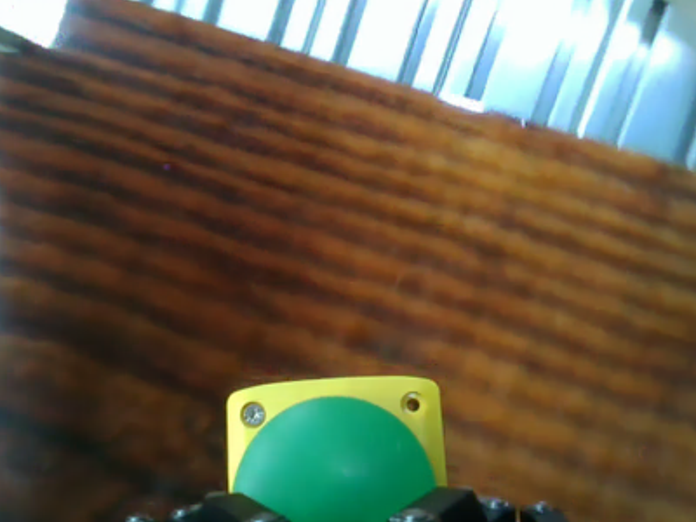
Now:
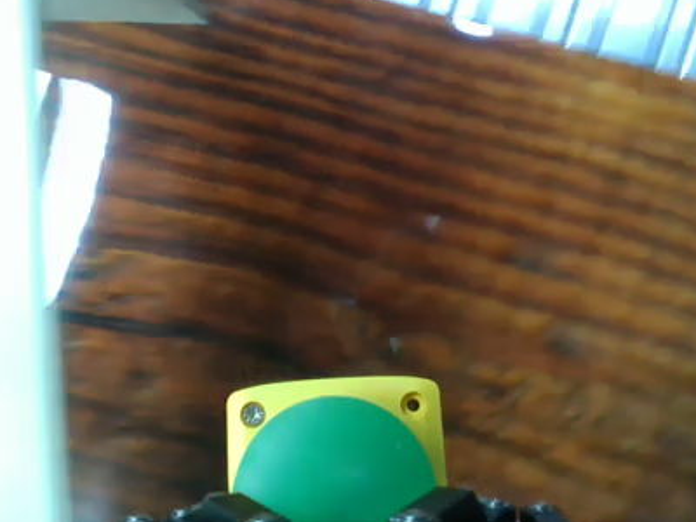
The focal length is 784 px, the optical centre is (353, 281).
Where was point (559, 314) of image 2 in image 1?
hidden
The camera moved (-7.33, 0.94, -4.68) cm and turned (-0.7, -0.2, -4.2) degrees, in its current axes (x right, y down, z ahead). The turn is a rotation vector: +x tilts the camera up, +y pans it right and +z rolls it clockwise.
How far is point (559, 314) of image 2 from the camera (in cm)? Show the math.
Match in image 1: hidden, so can't triangulate
Depth by eye ≈ 55.8 cm
